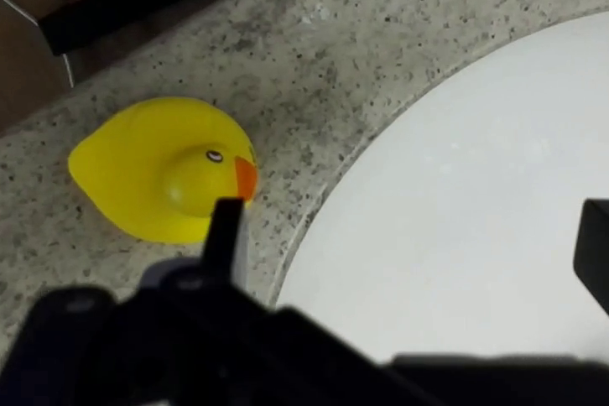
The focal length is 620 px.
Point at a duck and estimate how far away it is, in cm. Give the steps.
Pixel: (164, 160)
Endpoints: (108, 219), (232, 118)
Span in pixels = √((232 − 108)² + (219 − 118)²) = 160 px
Physical span ≈ 7.8 cm
Distance = focal length × physical span ÷ span in pixels = 620 × 7.8 ÷ 160 = 30.2 cm
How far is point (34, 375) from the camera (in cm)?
9.0
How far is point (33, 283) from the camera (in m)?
0.32
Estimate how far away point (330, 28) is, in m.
0.33
